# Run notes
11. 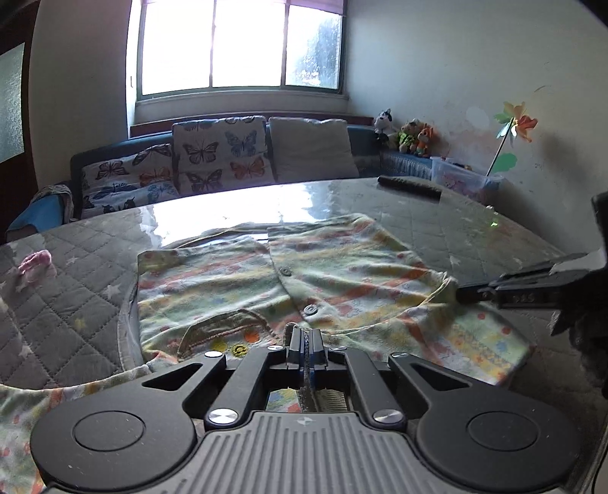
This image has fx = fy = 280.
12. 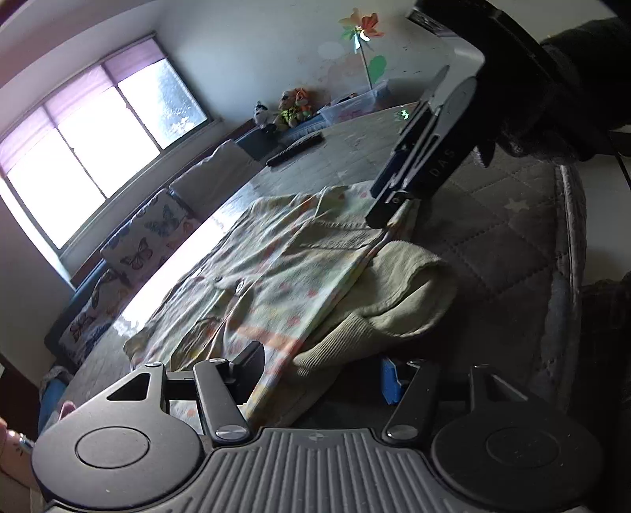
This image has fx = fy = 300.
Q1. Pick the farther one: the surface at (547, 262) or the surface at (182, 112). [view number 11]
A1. the surface at (182, 112)

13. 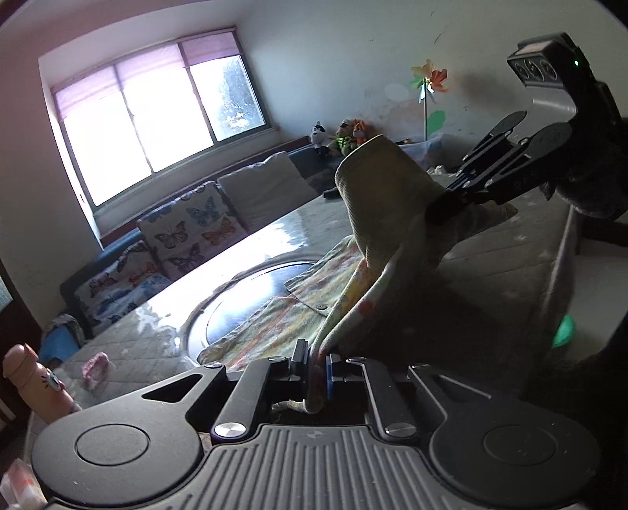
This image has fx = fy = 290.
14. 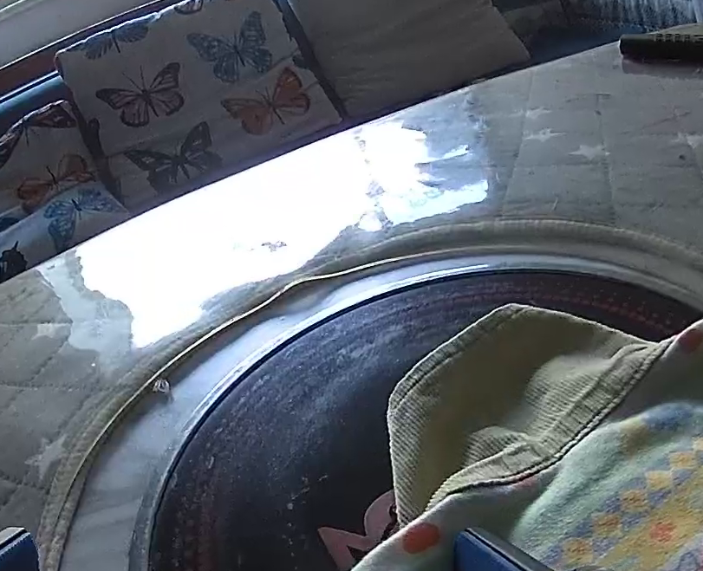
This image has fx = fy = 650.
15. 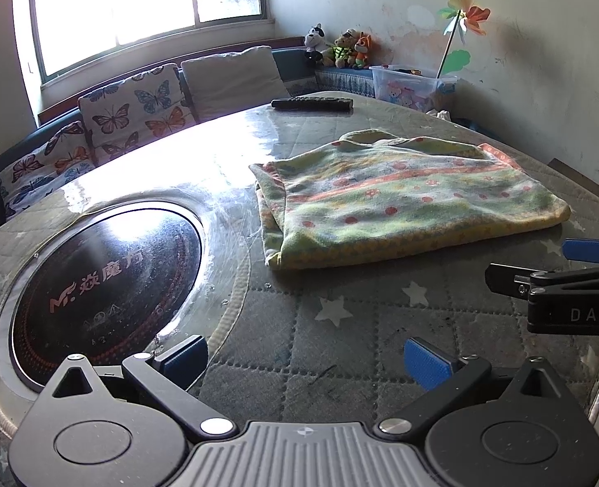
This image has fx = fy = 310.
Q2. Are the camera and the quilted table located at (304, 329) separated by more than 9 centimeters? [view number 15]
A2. yes

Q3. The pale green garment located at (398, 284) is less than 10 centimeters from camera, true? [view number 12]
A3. no

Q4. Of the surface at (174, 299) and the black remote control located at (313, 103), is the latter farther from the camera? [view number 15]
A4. yes

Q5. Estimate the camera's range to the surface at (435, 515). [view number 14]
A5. 14.9 centimeters

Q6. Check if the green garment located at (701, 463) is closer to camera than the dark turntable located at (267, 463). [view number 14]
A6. yes

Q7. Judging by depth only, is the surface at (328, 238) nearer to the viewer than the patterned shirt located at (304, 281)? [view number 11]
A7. no

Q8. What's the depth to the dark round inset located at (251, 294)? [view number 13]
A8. 48.3 centimeters

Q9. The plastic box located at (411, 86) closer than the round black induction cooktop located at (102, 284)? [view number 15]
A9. no

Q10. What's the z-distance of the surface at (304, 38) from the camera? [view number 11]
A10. 219.4 centimeters

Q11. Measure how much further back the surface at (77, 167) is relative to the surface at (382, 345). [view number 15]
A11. 109.4 centimeters

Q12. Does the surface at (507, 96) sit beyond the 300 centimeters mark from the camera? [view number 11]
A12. no

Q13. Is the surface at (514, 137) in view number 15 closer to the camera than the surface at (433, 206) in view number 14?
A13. no

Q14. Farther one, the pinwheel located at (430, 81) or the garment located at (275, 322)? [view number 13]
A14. the pinwheel

